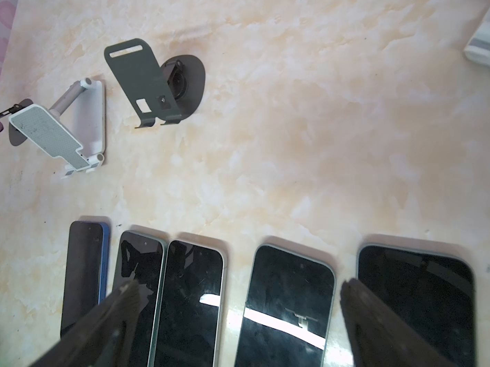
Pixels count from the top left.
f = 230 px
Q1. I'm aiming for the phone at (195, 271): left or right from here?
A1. left

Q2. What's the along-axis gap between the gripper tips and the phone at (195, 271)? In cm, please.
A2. 10.4cm

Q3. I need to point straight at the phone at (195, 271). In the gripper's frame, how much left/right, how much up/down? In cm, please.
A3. left by 4.2cm and down by 11.5cm

